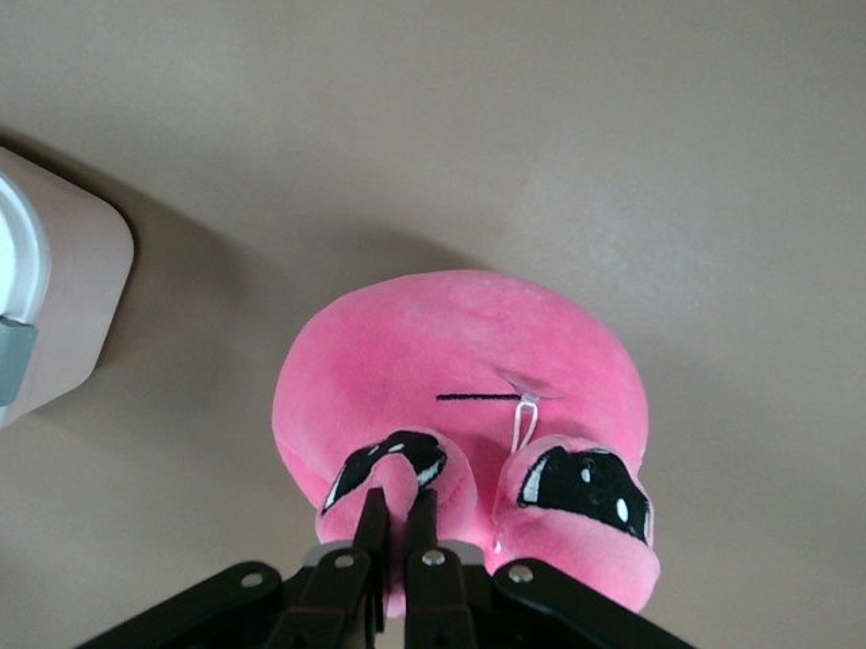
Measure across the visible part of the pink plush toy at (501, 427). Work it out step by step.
Real size ≈ 16.2 cm
Endpoints: (279, 379), (641, 458)
Apparent size = √((641 − 279)² + (458 − 379)²) = 371 px
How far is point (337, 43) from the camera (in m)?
0.43
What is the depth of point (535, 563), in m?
0.11
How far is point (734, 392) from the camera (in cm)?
45.2
